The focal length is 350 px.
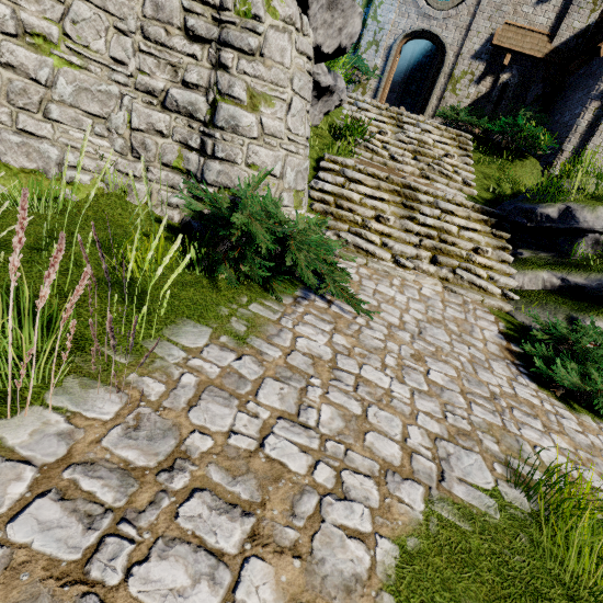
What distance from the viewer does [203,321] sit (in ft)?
11.5

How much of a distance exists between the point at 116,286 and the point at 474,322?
565cm

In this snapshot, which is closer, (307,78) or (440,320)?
(307,78)

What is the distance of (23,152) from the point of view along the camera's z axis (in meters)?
4.86

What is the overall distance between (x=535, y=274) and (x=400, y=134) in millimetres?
5948

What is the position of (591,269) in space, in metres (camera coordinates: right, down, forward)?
(5.99, -0.66, 7.11)

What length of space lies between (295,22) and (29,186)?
425cm

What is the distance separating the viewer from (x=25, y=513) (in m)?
1.61

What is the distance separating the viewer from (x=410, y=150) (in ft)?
34.8

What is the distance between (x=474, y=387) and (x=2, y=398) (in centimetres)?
456

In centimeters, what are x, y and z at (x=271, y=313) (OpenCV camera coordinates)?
(-35, 14, 415)

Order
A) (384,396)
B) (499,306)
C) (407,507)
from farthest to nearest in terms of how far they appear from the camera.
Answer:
1. (499,306)
2. (384,396)
3. (407,507)

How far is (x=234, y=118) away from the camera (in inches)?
195

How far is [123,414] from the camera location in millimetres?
2242

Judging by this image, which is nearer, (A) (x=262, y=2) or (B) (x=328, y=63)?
(A) (x=262, y=2)

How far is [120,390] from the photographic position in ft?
7.88

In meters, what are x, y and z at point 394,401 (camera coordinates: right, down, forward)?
(0.93, 1.00, 3.44)

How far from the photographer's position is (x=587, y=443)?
13.5 feet

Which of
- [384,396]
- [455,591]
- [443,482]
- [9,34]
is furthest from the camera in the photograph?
[9,34]

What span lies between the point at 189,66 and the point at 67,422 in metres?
4.98

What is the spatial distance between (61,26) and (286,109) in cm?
300

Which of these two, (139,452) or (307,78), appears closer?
(139,452)

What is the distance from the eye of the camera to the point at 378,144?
10374mm
